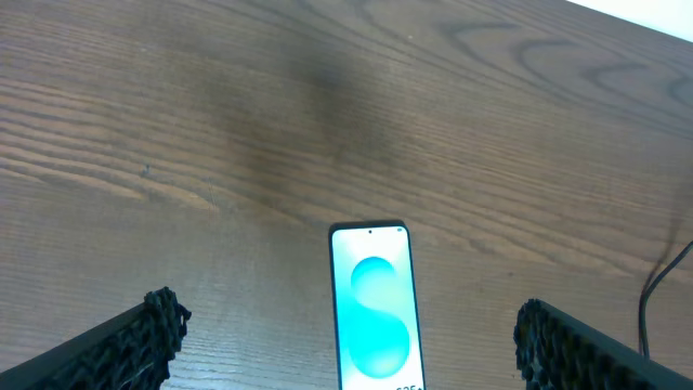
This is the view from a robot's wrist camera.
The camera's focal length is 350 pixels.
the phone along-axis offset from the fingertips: 0.172 meters.
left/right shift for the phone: Right by 0.022 meters.
